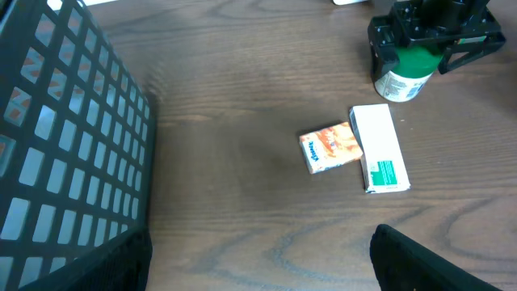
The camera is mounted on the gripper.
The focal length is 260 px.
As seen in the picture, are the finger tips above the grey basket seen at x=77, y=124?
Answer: No.
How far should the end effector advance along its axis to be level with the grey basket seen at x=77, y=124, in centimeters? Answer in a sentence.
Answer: The remaining forward travel before the fingers are even with the grey basket seen at x=77, y=124 is 15cm.
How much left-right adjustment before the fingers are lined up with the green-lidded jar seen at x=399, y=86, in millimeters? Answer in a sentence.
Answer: The left/right gap between the gripper fingers and the green-lidded jar seen at x=399, y=86 measures 197mm right.
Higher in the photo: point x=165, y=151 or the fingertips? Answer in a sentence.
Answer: In the photo, point x=165, y=151 appears higher than the fingertips.
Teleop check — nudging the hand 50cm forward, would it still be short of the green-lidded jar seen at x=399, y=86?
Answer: No.
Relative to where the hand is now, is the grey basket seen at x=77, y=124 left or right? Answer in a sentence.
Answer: Relative to the gripper, the grey basket seen at x=77, y=124 is on the left.
